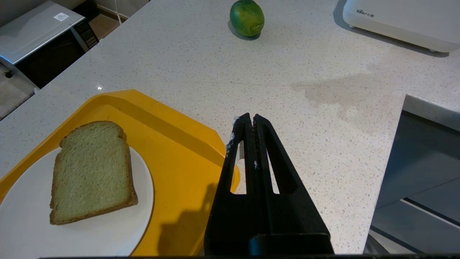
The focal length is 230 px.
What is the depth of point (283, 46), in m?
0.489
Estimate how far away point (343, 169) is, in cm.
35.3
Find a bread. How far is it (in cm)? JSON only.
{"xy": [91, 171], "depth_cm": 32.8}
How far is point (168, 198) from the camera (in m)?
0.335
